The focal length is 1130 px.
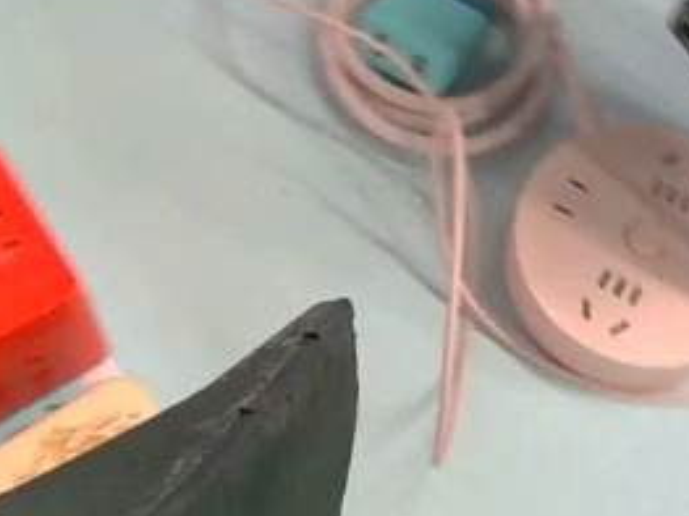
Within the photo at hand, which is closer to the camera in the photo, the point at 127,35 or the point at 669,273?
the point at 669,273

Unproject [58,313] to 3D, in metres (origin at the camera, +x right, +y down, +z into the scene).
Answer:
(-0.079, 0.015, 0.345)

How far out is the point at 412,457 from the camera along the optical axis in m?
0.412

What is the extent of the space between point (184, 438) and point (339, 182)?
1.166 ft

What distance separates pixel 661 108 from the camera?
0.468 m

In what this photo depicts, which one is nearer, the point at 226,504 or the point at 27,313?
the point at 226,504

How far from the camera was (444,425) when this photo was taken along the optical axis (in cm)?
41.5

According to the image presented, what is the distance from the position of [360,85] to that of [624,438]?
0.177 metres

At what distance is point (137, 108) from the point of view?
1.532 ft

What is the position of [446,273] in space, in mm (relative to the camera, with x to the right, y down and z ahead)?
(41, 6, 440)

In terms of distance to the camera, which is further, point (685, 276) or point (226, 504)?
point (685, 276)

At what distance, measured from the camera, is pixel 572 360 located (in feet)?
1.343

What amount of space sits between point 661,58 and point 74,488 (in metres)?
0.430

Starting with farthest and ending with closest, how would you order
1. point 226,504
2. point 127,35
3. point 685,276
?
point 127,35, point 685,276, point 226,504

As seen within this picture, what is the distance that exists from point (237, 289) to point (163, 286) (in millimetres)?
26

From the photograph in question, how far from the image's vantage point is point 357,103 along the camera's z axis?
0.460 meters

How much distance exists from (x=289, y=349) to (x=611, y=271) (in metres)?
0.301

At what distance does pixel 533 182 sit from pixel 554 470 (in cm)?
10.7

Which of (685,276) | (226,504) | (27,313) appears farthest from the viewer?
(685,276)

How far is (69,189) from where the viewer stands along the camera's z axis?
1.486 ft

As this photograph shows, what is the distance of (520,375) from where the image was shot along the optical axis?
1.391ft

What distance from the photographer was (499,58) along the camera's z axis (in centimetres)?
47.4

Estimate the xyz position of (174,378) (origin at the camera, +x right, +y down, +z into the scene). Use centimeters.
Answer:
(-5.8, 4.2, 42.4)
